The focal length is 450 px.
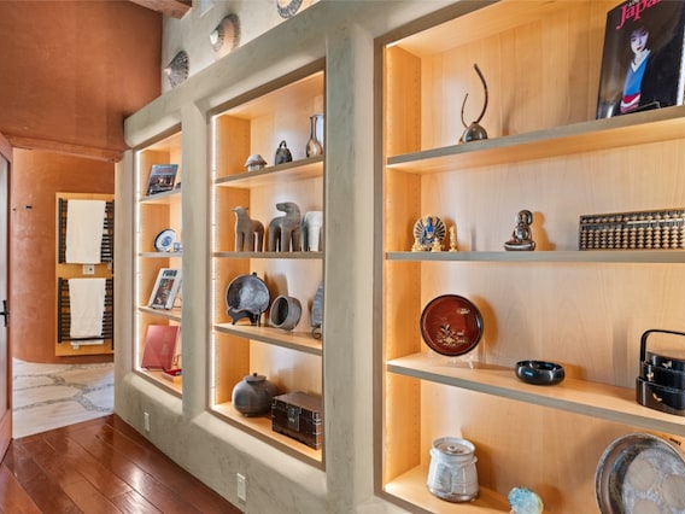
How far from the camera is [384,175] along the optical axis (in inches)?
73.0

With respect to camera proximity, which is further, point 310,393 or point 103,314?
point 103,314

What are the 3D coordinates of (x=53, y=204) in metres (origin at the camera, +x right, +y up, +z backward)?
(-3.73, 0.68, -5.88)

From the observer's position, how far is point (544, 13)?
1658 mm

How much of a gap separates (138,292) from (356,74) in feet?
8.97

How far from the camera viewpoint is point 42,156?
5802 millimetres

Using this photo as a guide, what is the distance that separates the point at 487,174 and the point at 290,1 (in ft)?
5.35

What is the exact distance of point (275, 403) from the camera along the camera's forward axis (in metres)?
2.42

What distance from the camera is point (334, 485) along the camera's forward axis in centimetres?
190

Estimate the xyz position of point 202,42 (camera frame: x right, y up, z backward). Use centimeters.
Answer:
(-106, 161, -342)

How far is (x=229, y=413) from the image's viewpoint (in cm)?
266

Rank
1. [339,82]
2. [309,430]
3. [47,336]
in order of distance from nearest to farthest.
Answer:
[339,82] < [309,430] < [47,336]

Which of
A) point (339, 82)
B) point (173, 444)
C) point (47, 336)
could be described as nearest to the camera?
point (339, 82)

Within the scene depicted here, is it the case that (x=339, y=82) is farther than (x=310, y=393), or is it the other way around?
(x=310, y=393)

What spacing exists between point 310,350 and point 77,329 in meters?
4.93

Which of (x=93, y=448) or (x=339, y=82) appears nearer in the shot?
(x=339, y=82)

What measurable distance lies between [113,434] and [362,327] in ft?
8.51

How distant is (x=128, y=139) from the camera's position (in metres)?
3.66

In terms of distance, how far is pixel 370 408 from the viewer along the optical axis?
1859 millimetres

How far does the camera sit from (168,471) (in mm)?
2824

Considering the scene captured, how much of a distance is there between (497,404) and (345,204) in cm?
101

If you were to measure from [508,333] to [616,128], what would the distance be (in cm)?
84

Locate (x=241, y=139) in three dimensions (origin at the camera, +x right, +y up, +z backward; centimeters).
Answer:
(-65, 76, -293)
